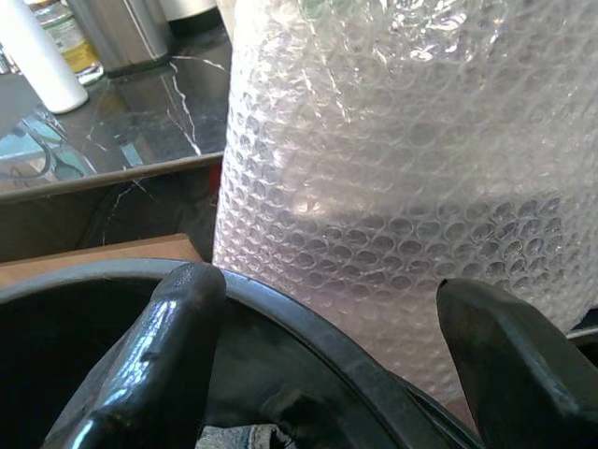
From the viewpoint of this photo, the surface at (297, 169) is 15.1 cm away.
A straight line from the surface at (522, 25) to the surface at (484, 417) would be 11.2 cm long.
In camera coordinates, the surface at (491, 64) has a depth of 12.4 cm.
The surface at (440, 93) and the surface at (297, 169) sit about 5.8 cm from each other.
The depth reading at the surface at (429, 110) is 13.3 cm.
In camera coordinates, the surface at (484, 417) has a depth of 8.1 cm.
